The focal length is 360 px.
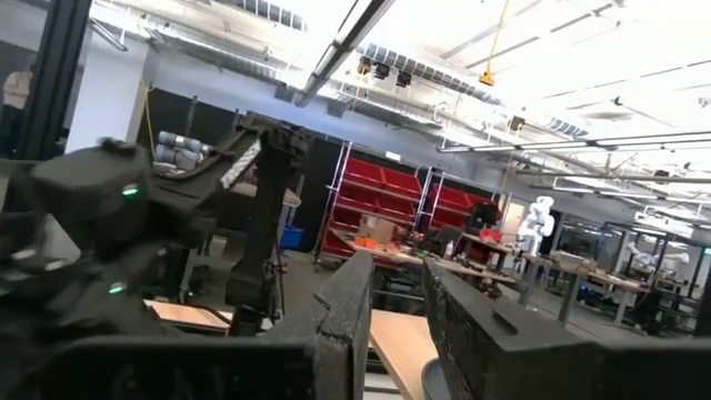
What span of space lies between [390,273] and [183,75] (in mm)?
3465

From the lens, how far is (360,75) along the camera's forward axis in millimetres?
4455

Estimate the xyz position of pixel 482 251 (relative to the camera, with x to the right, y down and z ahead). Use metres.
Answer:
(1.311, 0.524, 3.758)

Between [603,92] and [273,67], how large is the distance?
365.7cm

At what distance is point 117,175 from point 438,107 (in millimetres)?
4700

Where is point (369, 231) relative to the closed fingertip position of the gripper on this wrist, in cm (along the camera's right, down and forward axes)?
(10.2, 26.4, 326.9)

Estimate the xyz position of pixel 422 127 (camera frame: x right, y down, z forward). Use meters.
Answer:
(0.890, -1.011, 4.902)

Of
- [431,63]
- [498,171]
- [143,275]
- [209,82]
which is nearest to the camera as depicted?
[143,275]

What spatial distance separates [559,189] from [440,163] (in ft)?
5.46

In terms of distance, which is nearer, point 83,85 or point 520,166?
point 83,85

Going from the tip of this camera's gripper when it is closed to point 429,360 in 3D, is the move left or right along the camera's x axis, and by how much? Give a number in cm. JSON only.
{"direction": "right", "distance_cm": 8.4}

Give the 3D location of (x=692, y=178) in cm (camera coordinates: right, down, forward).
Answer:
(411.8, -28.5, 438.2)

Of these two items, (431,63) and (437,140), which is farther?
(437,140)

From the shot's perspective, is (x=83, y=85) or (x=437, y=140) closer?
(x=83, y=85)

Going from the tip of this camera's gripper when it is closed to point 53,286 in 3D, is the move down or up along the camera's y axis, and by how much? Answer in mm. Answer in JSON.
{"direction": "down", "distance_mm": 41}

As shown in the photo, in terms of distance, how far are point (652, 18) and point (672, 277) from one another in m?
3.51

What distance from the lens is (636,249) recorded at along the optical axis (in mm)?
4677

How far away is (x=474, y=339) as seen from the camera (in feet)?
0.22

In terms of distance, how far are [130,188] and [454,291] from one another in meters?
0.29

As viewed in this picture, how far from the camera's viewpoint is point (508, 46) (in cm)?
349.1

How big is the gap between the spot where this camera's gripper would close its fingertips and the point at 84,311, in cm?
24.6

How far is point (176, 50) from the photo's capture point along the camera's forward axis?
4.34 meters

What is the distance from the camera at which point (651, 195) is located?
4.62m

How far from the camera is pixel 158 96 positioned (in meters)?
3.90

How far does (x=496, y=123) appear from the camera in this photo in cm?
473.2

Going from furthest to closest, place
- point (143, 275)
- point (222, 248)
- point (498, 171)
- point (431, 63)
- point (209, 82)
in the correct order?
point (498, 171)
point (209, 82)
point (431, 63)
point (222, 248)
point (143, 275)

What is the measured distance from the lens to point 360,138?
477.7 cm
